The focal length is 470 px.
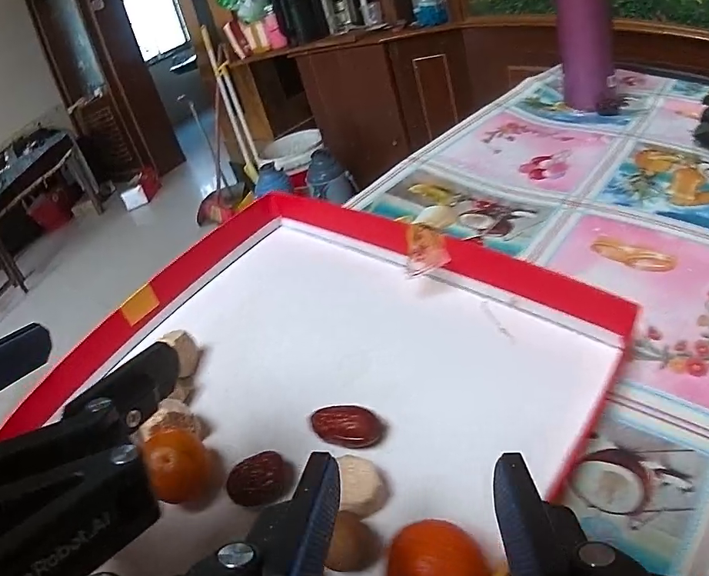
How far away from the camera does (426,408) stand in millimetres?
200

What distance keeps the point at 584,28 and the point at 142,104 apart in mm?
3483

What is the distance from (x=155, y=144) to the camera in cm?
330.2

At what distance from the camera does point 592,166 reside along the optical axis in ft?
1.130

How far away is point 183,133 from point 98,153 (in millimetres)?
861

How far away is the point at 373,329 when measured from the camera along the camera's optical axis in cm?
24.7

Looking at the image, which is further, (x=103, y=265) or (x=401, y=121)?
(x=103, y=265)

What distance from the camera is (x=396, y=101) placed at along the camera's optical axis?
4.718 feet

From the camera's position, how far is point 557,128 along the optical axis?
0.420m

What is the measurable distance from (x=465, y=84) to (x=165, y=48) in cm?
432.4

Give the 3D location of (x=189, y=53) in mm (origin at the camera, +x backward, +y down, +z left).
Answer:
(-4157, -2371, 1704)

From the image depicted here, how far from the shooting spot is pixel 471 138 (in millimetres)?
414

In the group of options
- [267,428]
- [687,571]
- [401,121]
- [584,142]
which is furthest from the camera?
[401,121]

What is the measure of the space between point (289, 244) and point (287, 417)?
147 millimetres

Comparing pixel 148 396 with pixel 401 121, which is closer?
pixel 148 396

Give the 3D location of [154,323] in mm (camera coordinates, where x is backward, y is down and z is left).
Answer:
(-296, 20, 134)

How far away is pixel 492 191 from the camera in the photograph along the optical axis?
0.347 meters

